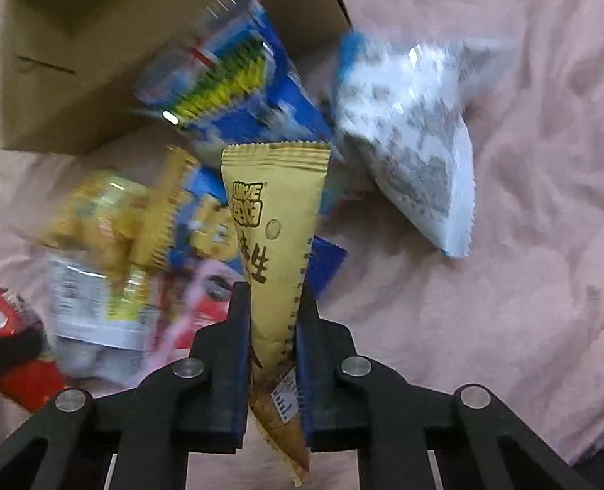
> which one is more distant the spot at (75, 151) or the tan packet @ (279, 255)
The spot at (75, 151).
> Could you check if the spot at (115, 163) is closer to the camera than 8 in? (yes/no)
No.
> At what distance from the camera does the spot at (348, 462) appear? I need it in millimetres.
193 mm.
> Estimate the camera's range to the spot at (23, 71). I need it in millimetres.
266 mm.
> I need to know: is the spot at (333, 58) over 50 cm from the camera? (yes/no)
No.
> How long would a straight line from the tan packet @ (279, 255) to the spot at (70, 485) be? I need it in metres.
0.072 m.
